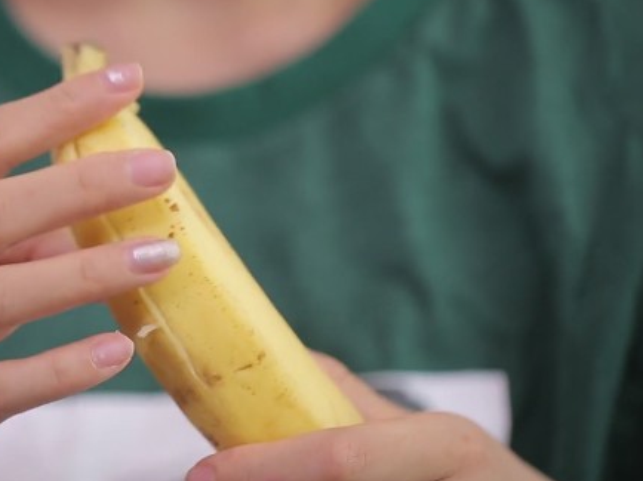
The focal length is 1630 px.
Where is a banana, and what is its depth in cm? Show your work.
Pixel: (203, 308)
Endpoints: (64, 51), (283, 435)
Apparent size = √((283 - 64)² + (435 - 51)²) = 442 px
True size ≈ 14.3 cm
Depth = focal length × true size / apparent size = 1630 × 14.3 / 442 = 52.7 cm
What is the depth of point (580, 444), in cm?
69.6
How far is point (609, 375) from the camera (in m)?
0.692
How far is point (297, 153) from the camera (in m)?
0.718
